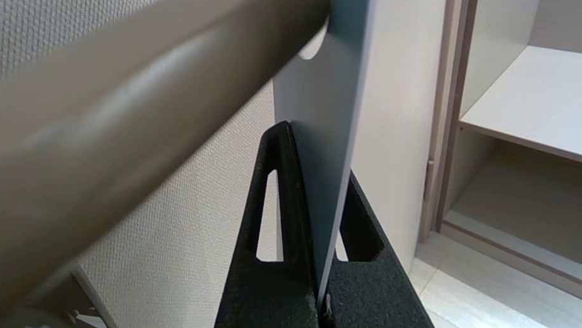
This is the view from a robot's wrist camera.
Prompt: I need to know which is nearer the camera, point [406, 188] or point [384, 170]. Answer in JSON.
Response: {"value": "point [384, 170]"}

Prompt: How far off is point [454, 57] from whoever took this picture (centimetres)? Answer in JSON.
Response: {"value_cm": 85.2}

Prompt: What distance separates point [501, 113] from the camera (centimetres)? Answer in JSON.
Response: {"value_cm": 97.8}

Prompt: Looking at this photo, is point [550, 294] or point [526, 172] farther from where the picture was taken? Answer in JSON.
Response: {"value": "point [526, 172]"}

